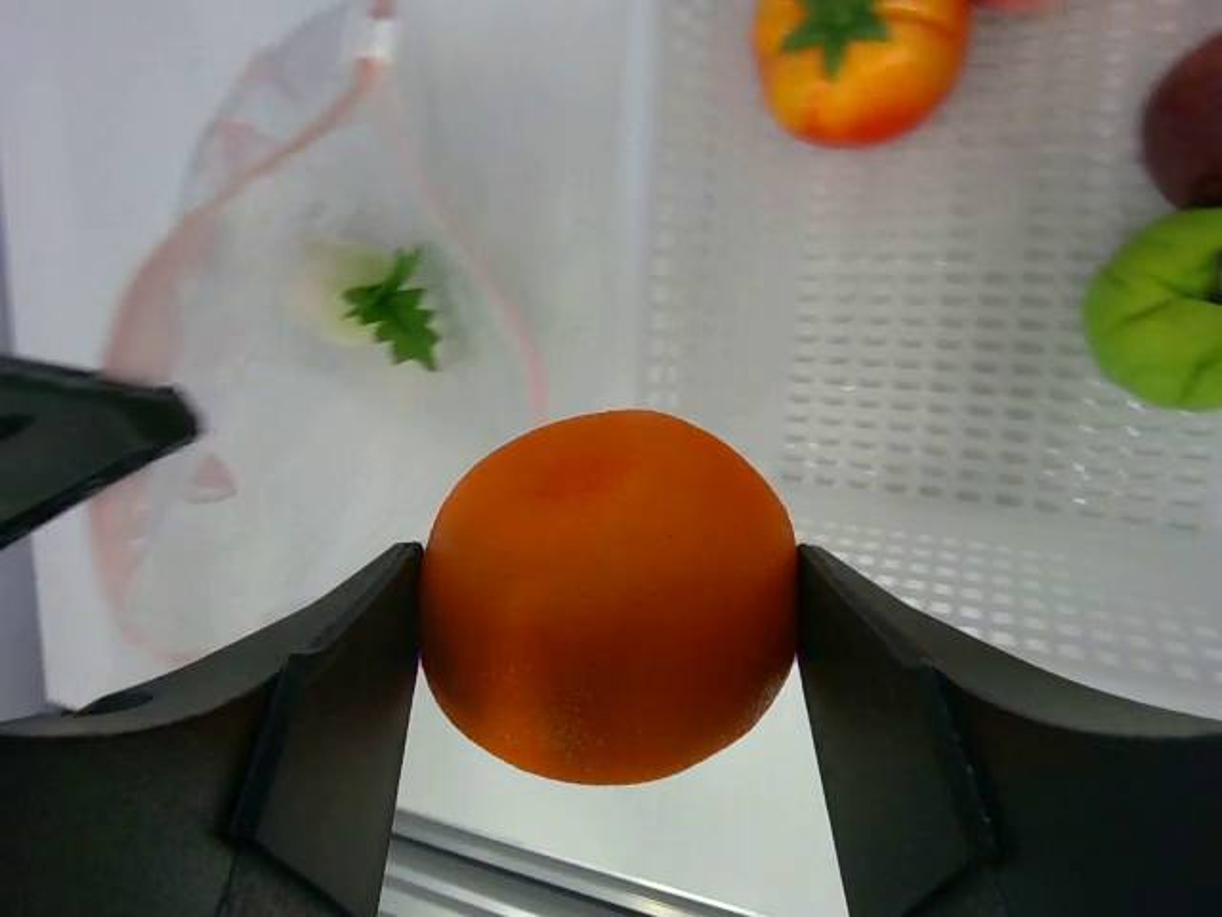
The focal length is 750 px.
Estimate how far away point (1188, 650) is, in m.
0.300
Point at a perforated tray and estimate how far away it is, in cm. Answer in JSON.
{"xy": [917, 440], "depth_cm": 33.6}
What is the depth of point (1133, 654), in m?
0.308
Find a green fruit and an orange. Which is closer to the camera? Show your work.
Green fruit: pixel (1156, 306), depth ≈ 24.0 cm
Orange: pixel (608, 574), depth ≈ 11.6 cm
Depths: 11.6 < 24.0
Closer to the camera: orange
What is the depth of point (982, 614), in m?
0.333
